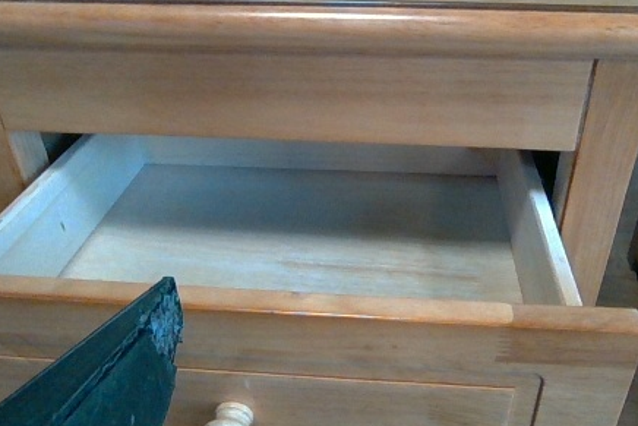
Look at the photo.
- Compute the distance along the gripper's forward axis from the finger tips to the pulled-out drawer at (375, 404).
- about 4.2 in
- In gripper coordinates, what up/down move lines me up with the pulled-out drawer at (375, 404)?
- 6.7 in down
